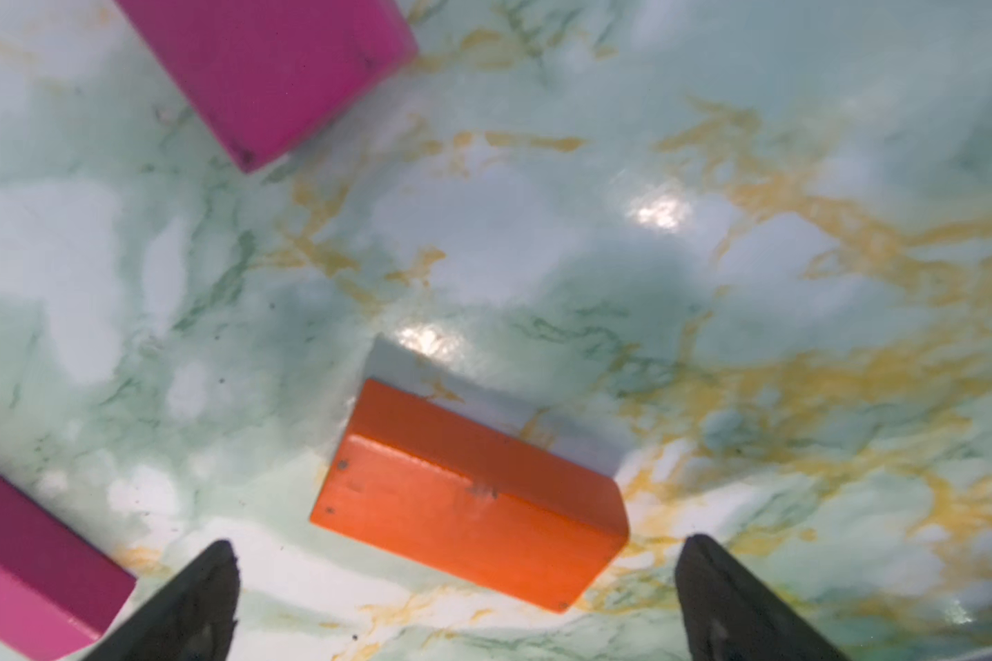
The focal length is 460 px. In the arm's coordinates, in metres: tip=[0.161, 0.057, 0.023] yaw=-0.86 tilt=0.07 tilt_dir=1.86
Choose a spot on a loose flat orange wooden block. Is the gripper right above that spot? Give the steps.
Loose flat orange wooden block: at (474, 492)
Going straight down, the gripper lands at: (449, 550)
Gap right in the image ≈ 0.005 m
Gap up in the image ≈ 0.017 m
Image right, in the arm's axes = (cos(yaw), sin(yaw)) = (cos(-0.86), sin(-0.86)) = (0.652, -0.758)
Image up, in the arm's axes = (-sin(yaw), cos(yaw)) = (0.758, 0.652)
Move = gap right * image right + gap up * image up = 0.005 * (0.652, -0.758) + 0.017 * (0.758, 0.652) = (0.016, 0.007) m
New position = tip + move = (0.161, 0.057) + (0.016, 0.007) = (0.177, 0.064) m
Length of the move = sqrt(0.016^2 + 0.007^2) = 0.017 m
Lined up (within 0.02 m)? 0.017 < 0.02, so yes
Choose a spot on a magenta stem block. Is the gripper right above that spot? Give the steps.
Magenta stem block: at (246, 11)
Going straight down, the gripper lands at: (449, 550)
Gap right in the image ≈ -0.026 m
Gap up in the image ≈ 0.092 m
Image right, in the arm's axes = (cos(yaw), sin(yaw)) = (cos(-0.86), sin(-0.86)) = (0.652, -0.758)
Image up, in the arm's axes = (-sin(yaw), cos(yaw)) = (0.758, 0.652)
Move = gap right * image right + gap up * image up = -0.026 * (0.652, -0.758) + 0.092 * (0.758, 0.652) = (0.053, 0.080) m
New position = tip + move = (0.161, 0.057) + (0.053, 0.080) = (0.214, 0.137) m
Length of the move = sqrt(0.053^2 + 0.080^2) = 0.096 m
Lined up (within 0.02 m)? 0.096 >= 0.02, so no
